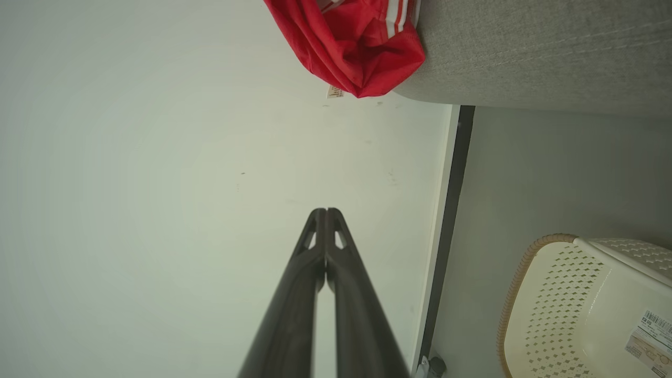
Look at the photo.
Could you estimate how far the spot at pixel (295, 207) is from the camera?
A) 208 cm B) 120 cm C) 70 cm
C
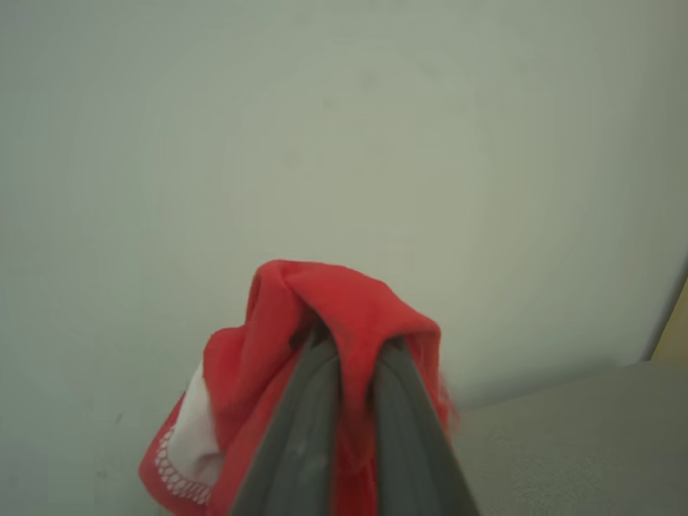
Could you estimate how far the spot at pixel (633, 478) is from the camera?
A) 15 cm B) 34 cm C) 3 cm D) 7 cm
B
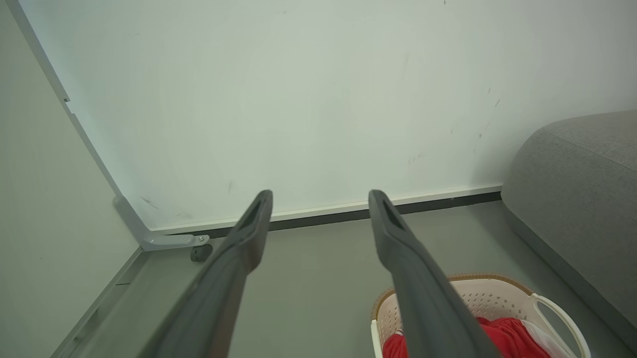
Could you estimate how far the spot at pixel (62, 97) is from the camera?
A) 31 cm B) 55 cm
B
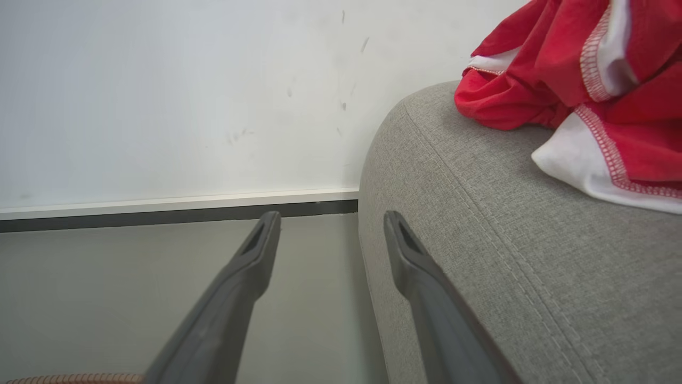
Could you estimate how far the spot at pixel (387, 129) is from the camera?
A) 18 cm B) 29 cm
B
